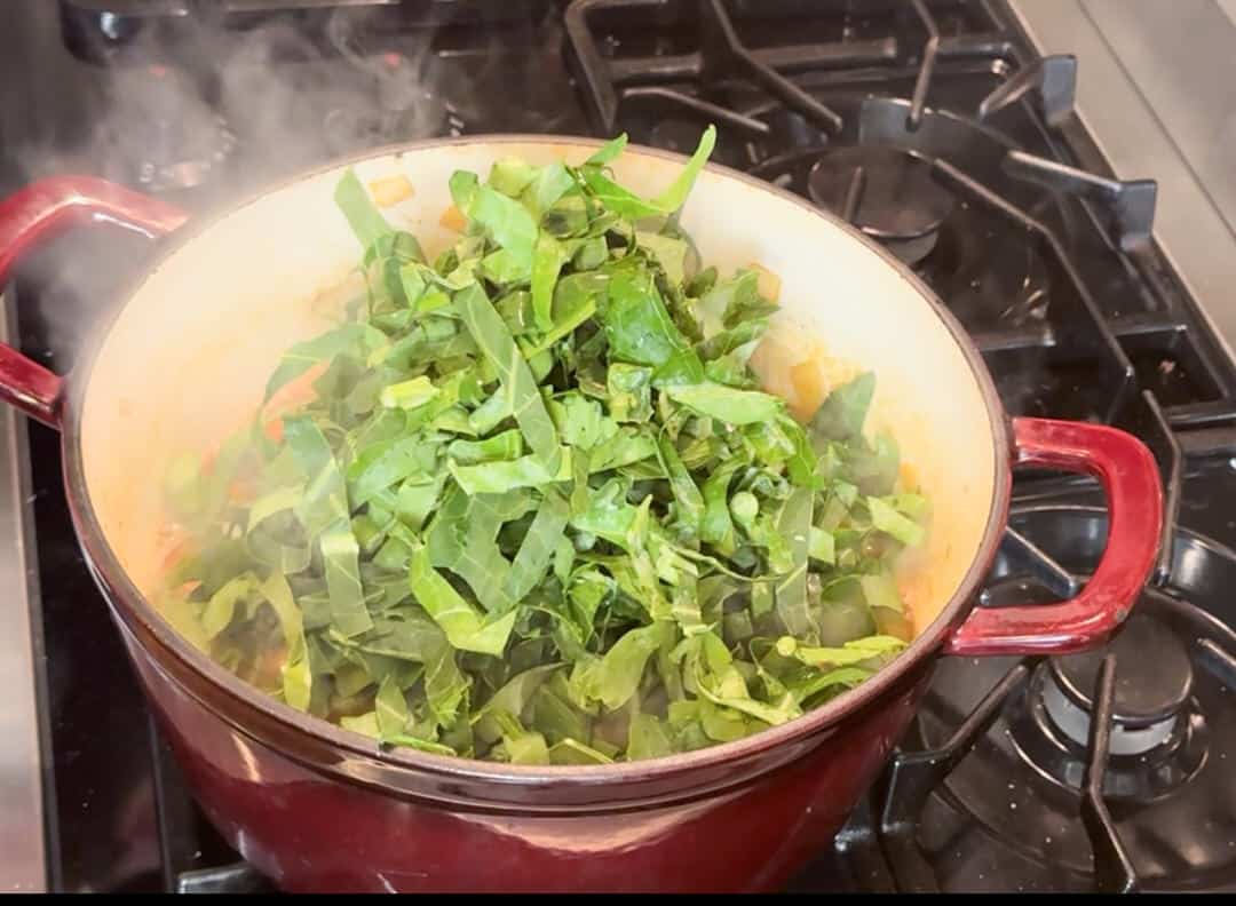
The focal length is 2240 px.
width across the gas burner seen at (1137, 708):
6.4 centimetres
closer to viewer the pot rim vs the stove burner cap seen at (1132, 692):
The pot rim
the stove burner cap seen at (1132, 692) span across:
5.1 centimetres
width of the chopped collard greens:
18.5 centimetres
